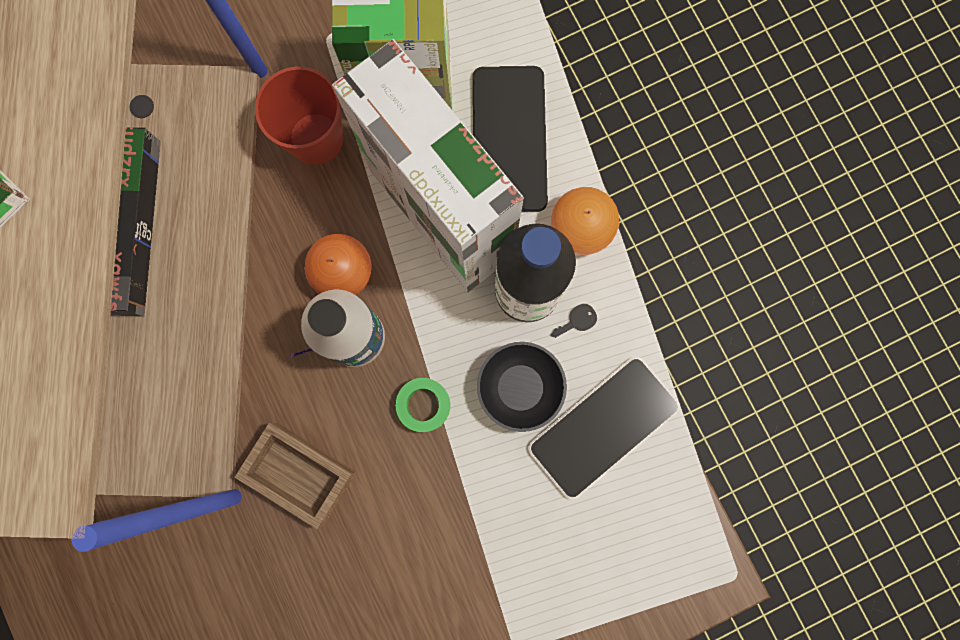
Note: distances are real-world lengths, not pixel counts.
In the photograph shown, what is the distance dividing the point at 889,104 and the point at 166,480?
1.359 metres

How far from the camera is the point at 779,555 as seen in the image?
4.566 ft

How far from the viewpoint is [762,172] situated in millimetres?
1477

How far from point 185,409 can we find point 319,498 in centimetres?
15.9

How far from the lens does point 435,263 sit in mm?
845

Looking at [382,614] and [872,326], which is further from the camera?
[872,326]

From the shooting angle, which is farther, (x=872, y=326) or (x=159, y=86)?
(x=872, y=326)

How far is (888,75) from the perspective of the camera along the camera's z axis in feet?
4.917

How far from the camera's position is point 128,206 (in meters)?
0.803

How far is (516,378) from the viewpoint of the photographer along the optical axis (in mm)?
825

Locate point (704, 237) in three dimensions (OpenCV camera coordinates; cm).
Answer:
(39.6, -14.5, 146.2)

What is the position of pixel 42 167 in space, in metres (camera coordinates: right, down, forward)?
(-0.286, -0.100, 0.542)

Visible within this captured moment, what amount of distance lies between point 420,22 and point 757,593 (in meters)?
0.612

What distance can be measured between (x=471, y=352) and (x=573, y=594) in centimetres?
25.5

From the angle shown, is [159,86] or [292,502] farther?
[159,86]

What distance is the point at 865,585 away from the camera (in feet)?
4.543

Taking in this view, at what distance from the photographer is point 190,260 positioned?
2.746ft
